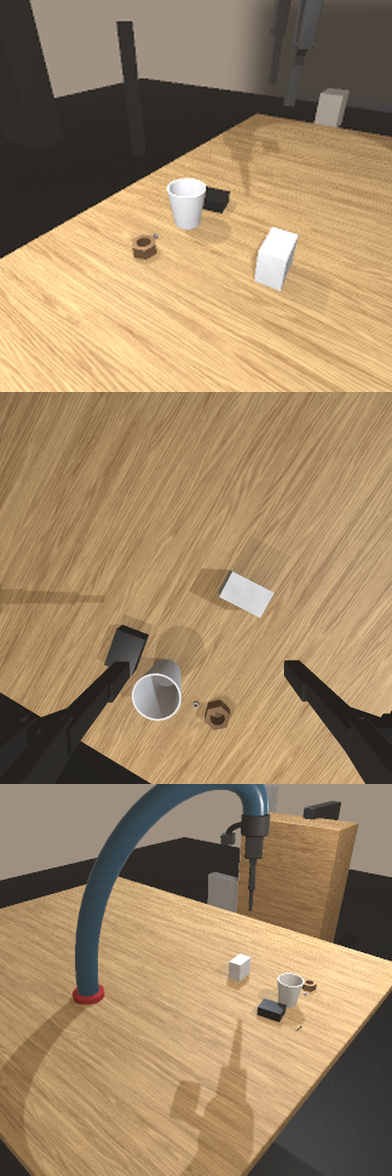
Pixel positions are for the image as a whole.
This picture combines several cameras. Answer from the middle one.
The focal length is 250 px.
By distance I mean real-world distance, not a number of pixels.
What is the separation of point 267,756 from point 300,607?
0.887 feet

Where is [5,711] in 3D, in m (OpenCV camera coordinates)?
(-1.060, 0.686, 1.419)

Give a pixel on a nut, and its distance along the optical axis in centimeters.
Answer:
(217, 720), 43.2 centimeters

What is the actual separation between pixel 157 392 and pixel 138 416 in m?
0.05

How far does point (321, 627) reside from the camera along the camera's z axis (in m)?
0.41

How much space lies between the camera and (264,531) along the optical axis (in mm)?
399

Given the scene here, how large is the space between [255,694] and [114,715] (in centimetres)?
25.3

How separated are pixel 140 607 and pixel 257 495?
0.26 m

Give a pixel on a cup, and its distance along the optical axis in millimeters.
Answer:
[158, 691], 421 millimeters

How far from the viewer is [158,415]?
390 millimetres

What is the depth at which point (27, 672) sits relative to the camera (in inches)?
17.88

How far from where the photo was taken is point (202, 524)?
404mm

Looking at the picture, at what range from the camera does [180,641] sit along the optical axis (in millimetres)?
429

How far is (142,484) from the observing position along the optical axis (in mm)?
403

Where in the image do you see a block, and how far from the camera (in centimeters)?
[245,593], 35.3 centimeters

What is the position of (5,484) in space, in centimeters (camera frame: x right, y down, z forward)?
(-31.2, -17.0, 41.8)

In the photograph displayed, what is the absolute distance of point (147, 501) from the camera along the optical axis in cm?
40.6

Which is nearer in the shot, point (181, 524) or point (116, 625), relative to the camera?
point (181, 524)
